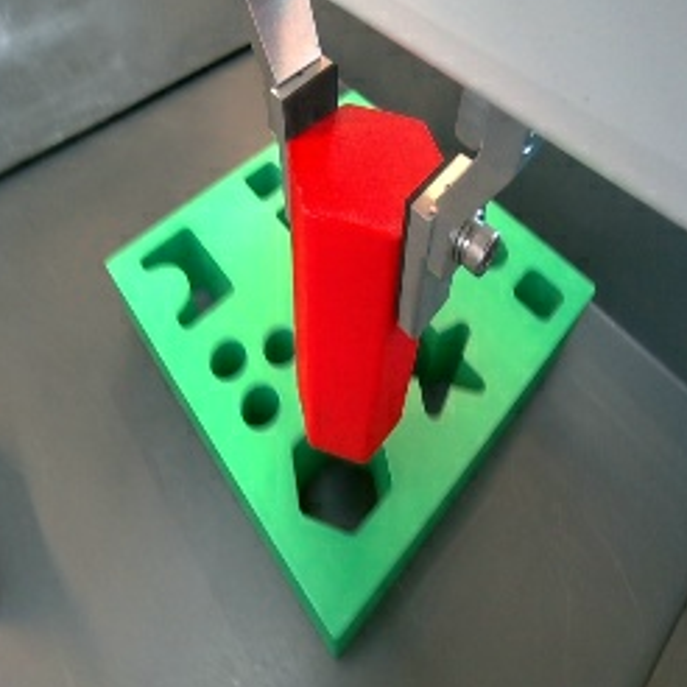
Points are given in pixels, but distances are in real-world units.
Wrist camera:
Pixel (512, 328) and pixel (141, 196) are 32.2 cm apart.
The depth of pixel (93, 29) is 42.1 cm.
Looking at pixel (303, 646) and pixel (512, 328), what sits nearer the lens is pixel (303, 646).
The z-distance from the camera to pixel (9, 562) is 24.8 cm.
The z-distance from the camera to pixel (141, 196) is 38.6 cm.
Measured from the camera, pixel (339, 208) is 12.0 cm away.
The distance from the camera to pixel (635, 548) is 26.1 cm.
